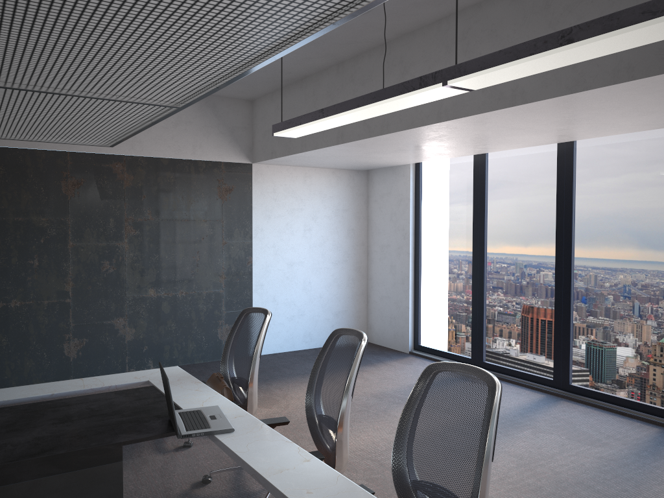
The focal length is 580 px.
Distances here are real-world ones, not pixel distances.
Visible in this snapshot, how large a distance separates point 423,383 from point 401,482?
41 centimetres

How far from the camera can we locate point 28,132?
3690mm

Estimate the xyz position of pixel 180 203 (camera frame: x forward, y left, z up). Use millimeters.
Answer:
(7029, 1851, 551)

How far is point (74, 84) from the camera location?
244 centimetres

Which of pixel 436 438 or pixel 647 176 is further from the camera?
pixel 647 176

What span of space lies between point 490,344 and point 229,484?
5.06 meters

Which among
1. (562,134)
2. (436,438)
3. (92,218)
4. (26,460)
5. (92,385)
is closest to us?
(436,438)

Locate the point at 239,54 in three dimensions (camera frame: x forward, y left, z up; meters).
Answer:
(2.00, 0.32, 0.68)

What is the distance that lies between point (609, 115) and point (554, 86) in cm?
86

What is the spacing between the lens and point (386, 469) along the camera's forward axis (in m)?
4.07

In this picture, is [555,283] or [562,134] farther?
[555,283]

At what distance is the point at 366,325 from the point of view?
8611 millimetres

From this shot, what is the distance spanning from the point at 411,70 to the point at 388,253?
12.0ft

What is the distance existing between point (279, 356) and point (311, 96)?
3410mm

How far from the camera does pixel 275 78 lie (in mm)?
6362

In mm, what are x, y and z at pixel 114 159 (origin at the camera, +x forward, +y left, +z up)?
(6601, 2497, 1031)

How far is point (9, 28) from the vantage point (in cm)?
175

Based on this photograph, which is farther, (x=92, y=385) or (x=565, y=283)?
(x=565, y=283)

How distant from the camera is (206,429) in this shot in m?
2.67

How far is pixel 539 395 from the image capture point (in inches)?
231

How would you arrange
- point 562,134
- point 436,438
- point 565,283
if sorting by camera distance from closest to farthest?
point 436,438
point 562,134
point 565,283

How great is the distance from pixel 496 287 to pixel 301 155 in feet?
8.90

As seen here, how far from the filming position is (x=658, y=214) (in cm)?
505
